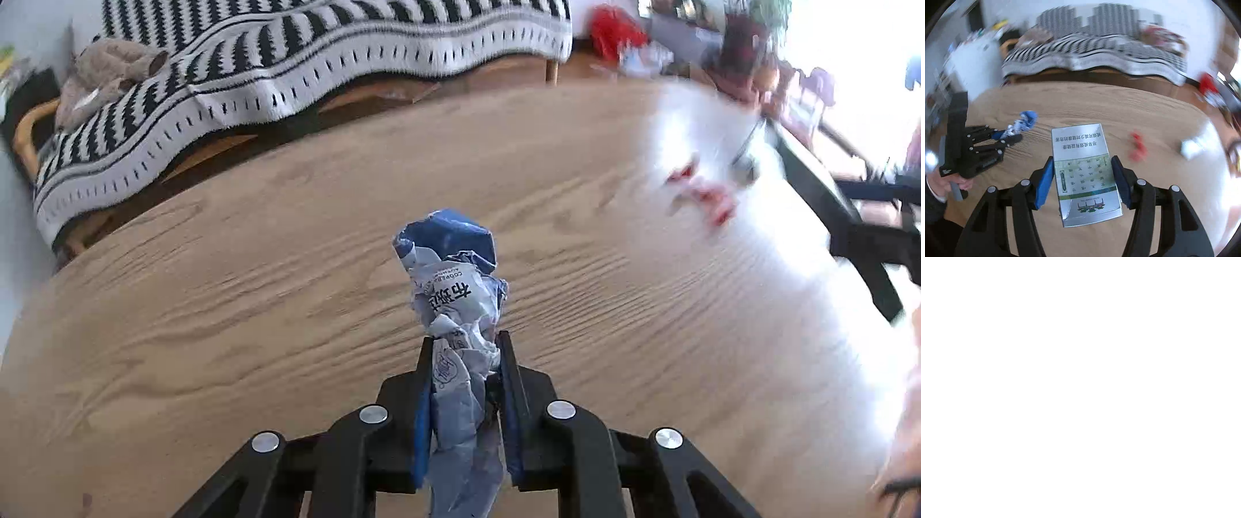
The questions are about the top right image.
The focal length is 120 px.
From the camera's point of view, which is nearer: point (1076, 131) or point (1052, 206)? point (1076, 131)
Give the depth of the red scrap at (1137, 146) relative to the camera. 9.4 inches
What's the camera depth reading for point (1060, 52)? 29.9 inches
